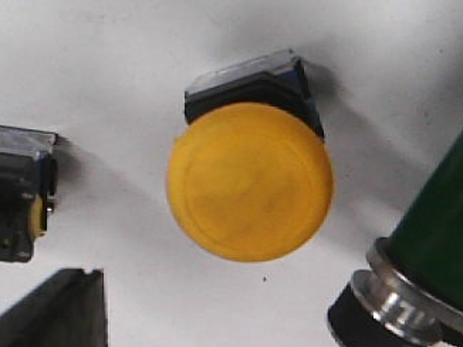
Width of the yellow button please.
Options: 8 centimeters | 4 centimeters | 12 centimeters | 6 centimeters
4 centimeters
